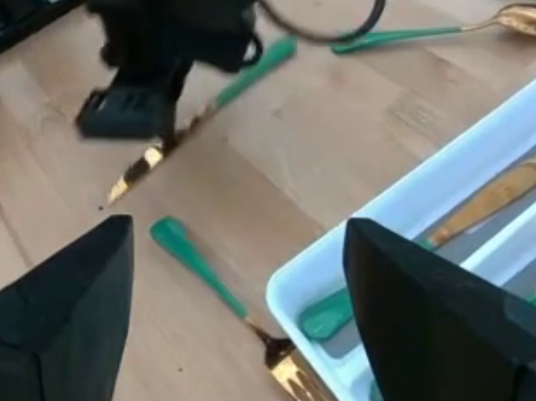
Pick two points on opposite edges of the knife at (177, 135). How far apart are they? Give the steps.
True span ≈ 22.9 cm
Edge pixels: (109, 192), (295, 39)
Span in pixels = sqrt((295 - 109)^2 + (192 - 39)^2) = 241 px
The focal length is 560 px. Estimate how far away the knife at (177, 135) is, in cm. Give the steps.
Depth = focal length * true span / span in pixels = 560 * 22.9 / 241 = 53.2 cm
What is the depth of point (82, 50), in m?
0.617
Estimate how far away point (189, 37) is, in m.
0.398
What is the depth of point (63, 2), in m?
0.664
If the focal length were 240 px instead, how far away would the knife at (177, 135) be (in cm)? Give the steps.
Depth = focal length * true span / span in pixels = 240 * 22.9 / 241 = 22.8 cm
